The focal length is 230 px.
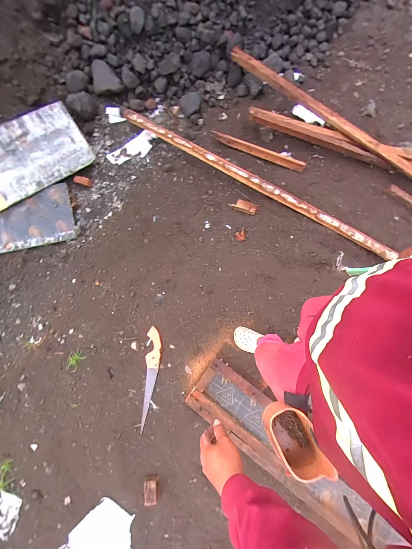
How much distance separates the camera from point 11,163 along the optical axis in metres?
1.296

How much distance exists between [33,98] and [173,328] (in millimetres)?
1590

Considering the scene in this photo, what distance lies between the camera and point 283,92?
1427 millimetres

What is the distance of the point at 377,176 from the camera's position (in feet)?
4.380

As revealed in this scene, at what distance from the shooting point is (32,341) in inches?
48.87

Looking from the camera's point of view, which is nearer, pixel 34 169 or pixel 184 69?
pixel 34 169

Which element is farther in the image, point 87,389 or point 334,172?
point 334,172

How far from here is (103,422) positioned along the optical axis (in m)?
1.112

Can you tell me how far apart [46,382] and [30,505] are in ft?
1.641

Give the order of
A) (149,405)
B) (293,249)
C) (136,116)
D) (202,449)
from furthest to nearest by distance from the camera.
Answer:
(136,116) > (293,249) > (149,405) > (202,449)

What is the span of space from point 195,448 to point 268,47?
2.304 metres

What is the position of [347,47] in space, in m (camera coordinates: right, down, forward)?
(0.866, -1.386, 1.424)

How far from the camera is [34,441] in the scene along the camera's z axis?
108.3 cm

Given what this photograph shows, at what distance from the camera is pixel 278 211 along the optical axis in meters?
1.335

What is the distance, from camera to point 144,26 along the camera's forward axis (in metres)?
1.372

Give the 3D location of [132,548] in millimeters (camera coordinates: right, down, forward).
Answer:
(-312, 1155, 982)

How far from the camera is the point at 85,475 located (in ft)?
3.442

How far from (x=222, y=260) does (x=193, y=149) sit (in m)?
0.694

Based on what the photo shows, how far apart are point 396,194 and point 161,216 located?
1.341 meters

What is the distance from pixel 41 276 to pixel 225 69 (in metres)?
1.709

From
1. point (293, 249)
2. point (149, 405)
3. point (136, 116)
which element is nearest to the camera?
point (149, 405)

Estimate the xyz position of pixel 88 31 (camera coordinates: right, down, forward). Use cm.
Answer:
(-68.8, -142.8, 136.8)

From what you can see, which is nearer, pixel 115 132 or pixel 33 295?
pixel 33 295
